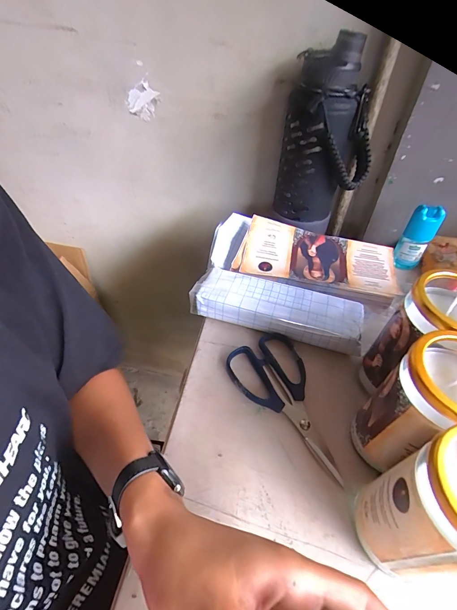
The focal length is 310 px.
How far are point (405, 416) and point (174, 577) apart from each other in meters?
0.179

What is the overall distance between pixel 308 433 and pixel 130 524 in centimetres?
18.8

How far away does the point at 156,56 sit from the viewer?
18.92 inches

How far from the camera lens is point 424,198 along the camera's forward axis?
497 mm

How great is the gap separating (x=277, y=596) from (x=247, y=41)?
553 millimetres

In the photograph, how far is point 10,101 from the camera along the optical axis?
0.558 m

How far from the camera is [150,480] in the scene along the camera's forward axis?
0.689 feet

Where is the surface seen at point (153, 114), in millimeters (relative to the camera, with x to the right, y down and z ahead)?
(-124, -313, 516)

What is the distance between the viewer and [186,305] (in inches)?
31.49

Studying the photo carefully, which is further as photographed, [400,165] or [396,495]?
[400,165]

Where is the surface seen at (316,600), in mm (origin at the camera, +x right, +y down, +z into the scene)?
(44, 147, 156)

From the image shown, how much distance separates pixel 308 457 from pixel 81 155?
2.088 feet

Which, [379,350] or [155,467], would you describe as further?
[379,350]

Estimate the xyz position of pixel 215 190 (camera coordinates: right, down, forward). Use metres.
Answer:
(-0.025, -0.215, 0.589)

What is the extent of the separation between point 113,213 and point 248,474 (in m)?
0.587

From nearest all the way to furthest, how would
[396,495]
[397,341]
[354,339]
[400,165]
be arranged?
[396,495], [397,341], [354,339], [400,165]

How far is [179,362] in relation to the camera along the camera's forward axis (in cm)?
111.5

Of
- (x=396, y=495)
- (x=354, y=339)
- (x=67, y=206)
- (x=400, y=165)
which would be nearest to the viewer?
(x=396, y=495)

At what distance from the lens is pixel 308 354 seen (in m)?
0.375

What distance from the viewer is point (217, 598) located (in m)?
0.146

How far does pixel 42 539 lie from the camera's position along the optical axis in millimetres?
234

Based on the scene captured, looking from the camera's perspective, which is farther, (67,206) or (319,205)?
(67,206)

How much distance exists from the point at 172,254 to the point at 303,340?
0.426 metres
